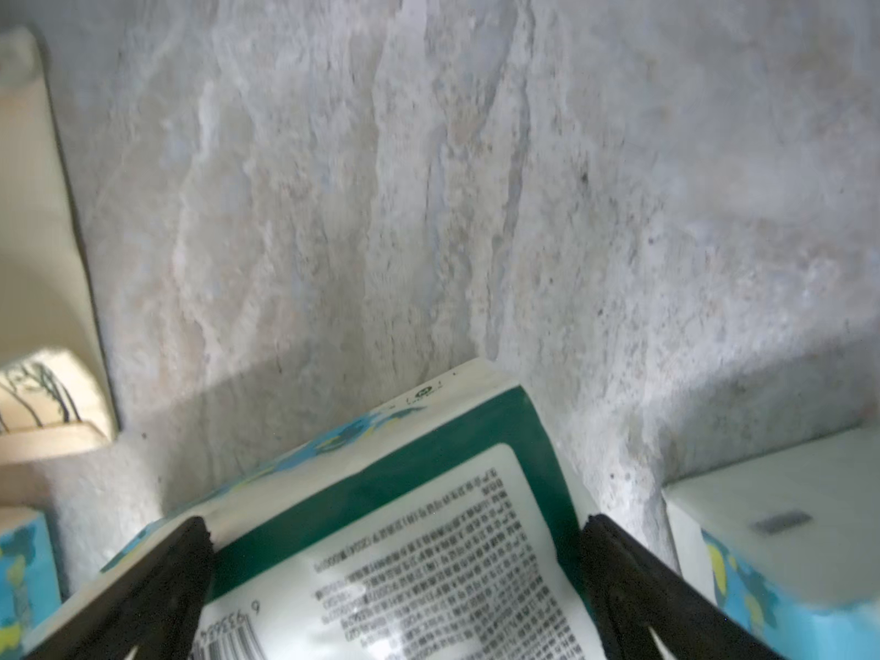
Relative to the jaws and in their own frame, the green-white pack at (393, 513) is 1 millimetre right, 15 millimetres up and 5 millimetres back.
